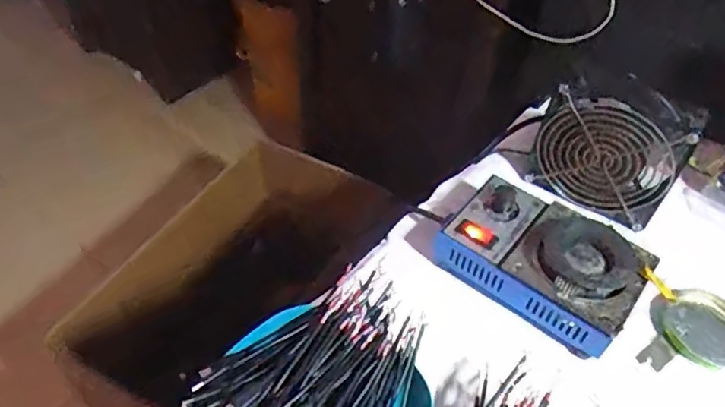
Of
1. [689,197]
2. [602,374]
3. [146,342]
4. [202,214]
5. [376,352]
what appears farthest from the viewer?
[202,214]

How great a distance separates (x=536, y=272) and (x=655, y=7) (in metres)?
0.334

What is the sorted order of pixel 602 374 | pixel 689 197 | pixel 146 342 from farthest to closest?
pixel 146 342
pixel 689 197
pixel 602 374

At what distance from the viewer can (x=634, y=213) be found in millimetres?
544

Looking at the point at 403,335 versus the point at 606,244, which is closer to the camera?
the point at 403,335

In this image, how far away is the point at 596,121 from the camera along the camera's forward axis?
51.4cm

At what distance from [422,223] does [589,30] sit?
31.3cm

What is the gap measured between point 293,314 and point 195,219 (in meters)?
0.680

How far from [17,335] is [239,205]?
424 mm

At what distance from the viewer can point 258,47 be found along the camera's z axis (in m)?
1.285

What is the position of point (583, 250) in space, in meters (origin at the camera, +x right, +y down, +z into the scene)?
(0.171, 0.037, 0.467)

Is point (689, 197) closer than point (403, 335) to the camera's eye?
No

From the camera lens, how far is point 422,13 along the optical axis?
2.635 ft

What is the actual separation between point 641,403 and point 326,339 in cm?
24.0

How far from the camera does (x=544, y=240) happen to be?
469mm

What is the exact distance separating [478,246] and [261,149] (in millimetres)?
613

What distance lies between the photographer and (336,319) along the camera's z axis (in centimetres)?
41.5

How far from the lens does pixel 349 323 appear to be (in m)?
0.412

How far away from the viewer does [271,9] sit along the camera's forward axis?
117.0cm

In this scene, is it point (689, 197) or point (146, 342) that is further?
point (146, 342)

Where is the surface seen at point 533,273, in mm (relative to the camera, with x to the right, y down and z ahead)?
(132, 54, 465)

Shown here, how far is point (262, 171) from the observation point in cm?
103.5

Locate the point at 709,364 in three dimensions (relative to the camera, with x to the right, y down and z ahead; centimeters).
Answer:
(26.8, 12.4, 46.6)
